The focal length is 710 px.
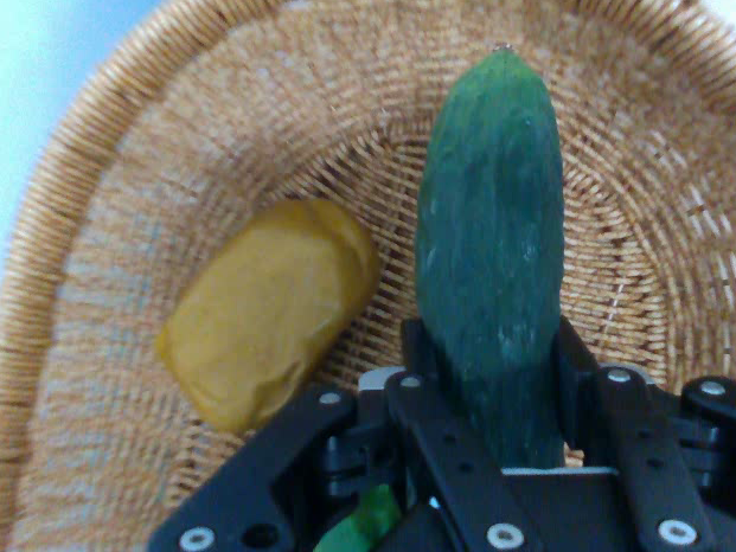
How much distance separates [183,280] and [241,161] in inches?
2.17

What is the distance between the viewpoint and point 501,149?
0.162 meters

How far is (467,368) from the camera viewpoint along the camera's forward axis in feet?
0.554

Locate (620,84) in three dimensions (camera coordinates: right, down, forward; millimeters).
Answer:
(81, -61, 231)

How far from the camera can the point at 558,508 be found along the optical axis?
109mm

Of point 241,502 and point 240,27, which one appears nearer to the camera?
point 241,502

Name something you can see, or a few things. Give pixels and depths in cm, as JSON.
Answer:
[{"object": "cucumber", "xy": [494, 194], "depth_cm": 16.4}]

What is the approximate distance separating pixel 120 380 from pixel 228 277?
0.085m

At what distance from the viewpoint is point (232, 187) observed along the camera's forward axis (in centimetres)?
28.7

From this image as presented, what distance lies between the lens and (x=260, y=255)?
0.787 ft

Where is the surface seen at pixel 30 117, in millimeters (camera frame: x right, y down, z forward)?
(-146, -69, 314)

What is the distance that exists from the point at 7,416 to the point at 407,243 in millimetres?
156

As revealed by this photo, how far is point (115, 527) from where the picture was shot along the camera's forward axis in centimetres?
30.1

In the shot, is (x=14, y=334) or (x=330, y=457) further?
(x=14, y=334)

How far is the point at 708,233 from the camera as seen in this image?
238 mm

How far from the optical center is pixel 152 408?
30.0 centimetres

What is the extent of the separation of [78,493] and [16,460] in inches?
1.42
